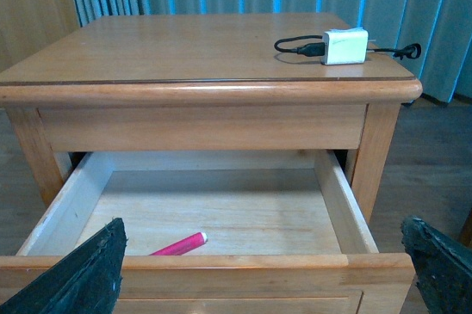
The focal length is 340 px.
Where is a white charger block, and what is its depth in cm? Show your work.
Location: (345, 45)
Endpoints: (343, 30), (345, 63)
Apparent size = sqrt((345 - 343)^2 + (63 - 30)^2) = 33 px
Actual size: about 3.9 cm
Distance from the camera = focal length * actual size / apparent size = 340 * 3.9 / 33 = 40.2 cm
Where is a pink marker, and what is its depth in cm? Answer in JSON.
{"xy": [184, 245], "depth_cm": 42.0}
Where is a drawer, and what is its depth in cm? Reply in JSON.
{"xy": [289, 274], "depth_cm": 28.0}
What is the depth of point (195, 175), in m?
0.556
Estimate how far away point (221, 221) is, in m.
0.471
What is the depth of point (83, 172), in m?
0.450
